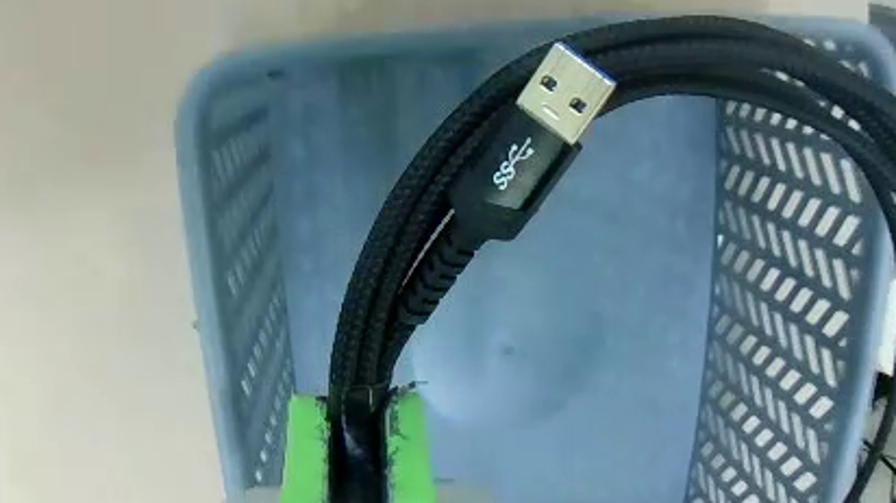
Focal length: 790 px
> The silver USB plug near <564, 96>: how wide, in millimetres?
11 millimetres
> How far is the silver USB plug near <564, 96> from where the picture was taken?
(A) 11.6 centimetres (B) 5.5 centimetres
(A) 11.6 centimetres
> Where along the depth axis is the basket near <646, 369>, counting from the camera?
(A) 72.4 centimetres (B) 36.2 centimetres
(B) 36.2 centimetres
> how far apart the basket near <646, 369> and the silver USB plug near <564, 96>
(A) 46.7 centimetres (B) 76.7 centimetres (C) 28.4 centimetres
(C) 28.4 centimetres
